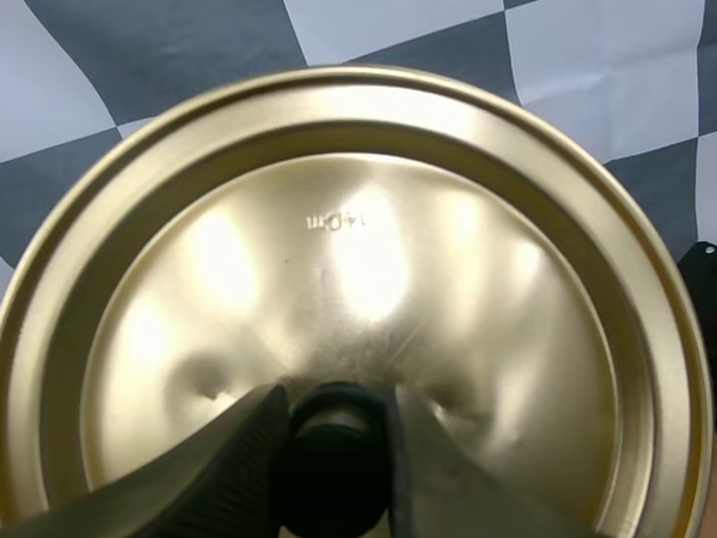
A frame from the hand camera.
Question: What's the as-the-crow-flies distance from the point at <551, 470> to the lid at <346, 297>? (Unit: centimeters)
Answer: Measured in 3D, the distance from the point at <551, 470> to the lid at <346, 297> is 7.2 cm.

Question: How far off is the lid at <346, 297> from whoever took this picture? (Unit: centimeters)
Answer: The range from the camera to the lid at <346, 297> is 14.9 cm.

Question: Compute the depth of the point at <651, 531> in camera coordinates. (Unit: centimeters)
Answer: Seen from the camera, the point at <651, 531> lies at a depth of 13.6 cm.

Question: What's the depth to the point at <443, 213>? (Unit: centimeters)
Answer: The camera is separated from the point at <443, 213> by 15.1 cm.

Question: What's the as-the-crow-flies distance from the point at <343, 156> to the point at <67, 276>? (Unit: centimeters)
Answer: The distance separating the point at <343, 156> and the point at <67, 276> is roughly 8.1 cm.

Question: What distance separates the point at <343, 156> from the camera? (Unit: centimeters)
Answer: The picture puts the point at <343, 156> at a depth of 15.6 cm.

Question: More than 6 cm between the camera and the point at <45, 281>?
Answer: yep

